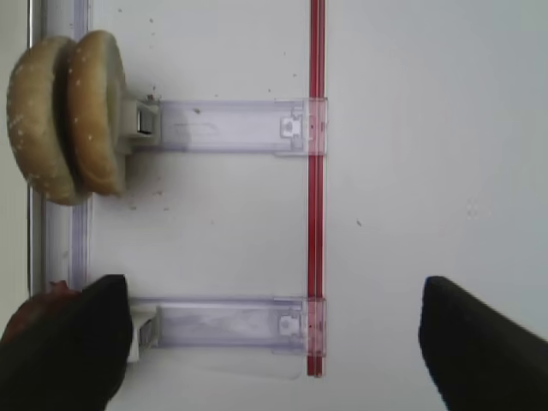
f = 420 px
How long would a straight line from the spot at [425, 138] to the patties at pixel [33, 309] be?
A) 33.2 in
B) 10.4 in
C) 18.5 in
B) 10.4 in
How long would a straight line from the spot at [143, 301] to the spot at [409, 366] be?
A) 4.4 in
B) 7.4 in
B) 7.4 in
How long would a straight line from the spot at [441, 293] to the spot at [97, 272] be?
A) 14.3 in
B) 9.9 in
B) 9.9 in
